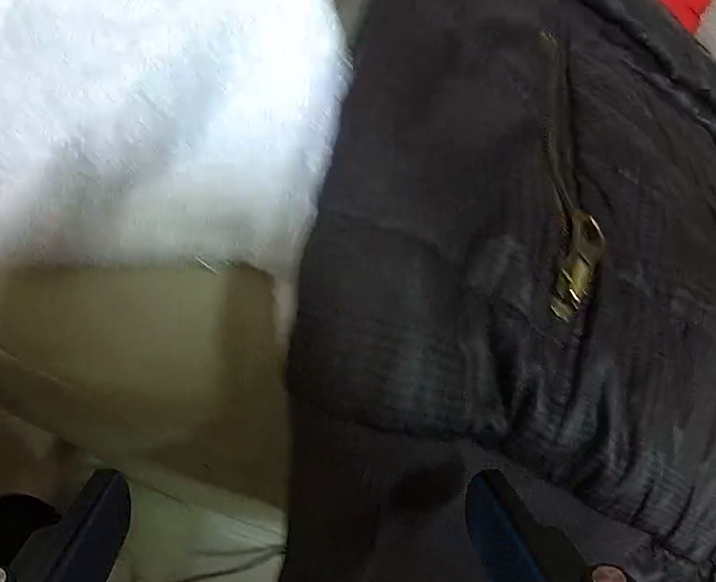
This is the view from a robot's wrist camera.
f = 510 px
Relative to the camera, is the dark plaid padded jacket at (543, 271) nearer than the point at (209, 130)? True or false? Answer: false
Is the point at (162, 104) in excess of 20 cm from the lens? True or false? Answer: false
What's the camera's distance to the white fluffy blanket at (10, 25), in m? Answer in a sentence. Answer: Seen from the camera, the white fluffy blanket at (10, 25) lies at a depth of 0.101 m.
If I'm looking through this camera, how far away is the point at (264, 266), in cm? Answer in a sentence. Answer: The point at (264, 266) has a depth from the camera of 12.6 cm.
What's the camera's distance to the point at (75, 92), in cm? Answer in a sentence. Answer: Seen from the camera, the point at (75, 92) lies at a depth of 10.4 cm.
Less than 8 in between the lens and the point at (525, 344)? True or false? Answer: true
